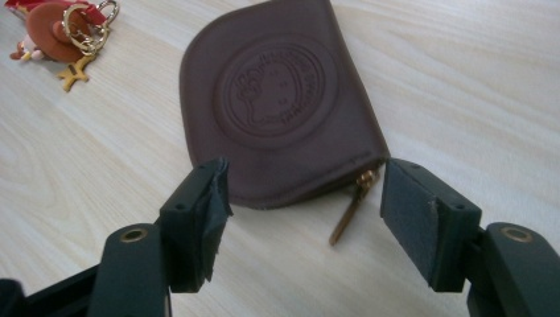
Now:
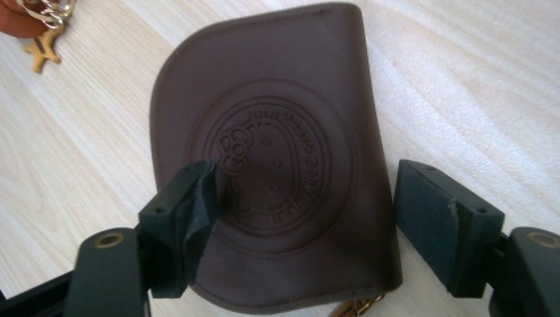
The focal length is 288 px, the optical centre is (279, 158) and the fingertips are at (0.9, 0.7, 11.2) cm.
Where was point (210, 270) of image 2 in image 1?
[236, 173]
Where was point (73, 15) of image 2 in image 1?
[103, 47]
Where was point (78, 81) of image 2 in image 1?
[103, 90]
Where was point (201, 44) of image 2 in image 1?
[219, 24]
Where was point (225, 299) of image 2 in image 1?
[247, 197]
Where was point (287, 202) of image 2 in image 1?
[293, 108]
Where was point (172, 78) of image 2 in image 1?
[197, 49]
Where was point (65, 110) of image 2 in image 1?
[88, 114]
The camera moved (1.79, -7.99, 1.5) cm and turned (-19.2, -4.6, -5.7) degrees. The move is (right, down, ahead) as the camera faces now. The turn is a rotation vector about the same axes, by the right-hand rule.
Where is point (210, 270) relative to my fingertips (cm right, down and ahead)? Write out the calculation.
Same point in image 1: (236, 173)
Lens distortion: small
Without the rotation = (236, 173) rotated by (19.2, 4.6, 5.7) degrees = (262, 71)
Disparity in y = 71 - 270 = -199 px
Pixels from centre = 71 - 158 = -87 px
Depth = (focal length * move down - pixels from centre * move ahead) / disparity = (288 * (-7.99) - (-87) * 1.5) / (-199) = (-2301.12 - (-130.5)) / (-199) = -2170.62 / (-199) = 10.9 cm
Right of the camera = (x - centre x) * depth / focal length = (210 - 279) * 10.9 / 288 = -2.6 cm
Down from the camera = (y - centre y) * depth / focal length = (270 - 158) * 10.9 / 288 = 4.2 cm
Offset = (right, down, depth) - fingertips = (-2.6, 4.2, 10.9) - (0.9, 0.7, 11.2) = (-3.5, 3.5, -0.3) cm
Is that point where the fingertips would close? no
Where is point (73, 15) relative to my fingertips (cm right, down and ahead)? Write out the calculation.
Same point in image 1: (103, 47)
Lens distortion: small
Without the rotation = (103, 47) rotated by (19.2, 4.6, 5.7) degrees = (117, -97)
Disparity in y = -97 - 15 = -112 px
Pixels from centre = -97 - 158 = -255 px
Depth = (focal length * move down - pixels from centre * move ahead) / disparity = (288 * (-7.99) - (-255) * 1.5) / (-112) = (-2301.12 - (-382.5)) / (-112) = -1918.62 / (-112) = 17.1 cm
Right of the camera ~ -12.4 cm
Down from the camera ~ -8.6 cm
Offset = (right, down, depth) - fingertips = (-12.4, -8.6, 17.1) - (0.9, 0.7, 11.2) = (-13.3, -9.3, 5.9) cm
Is that point where the fingertips would close? no
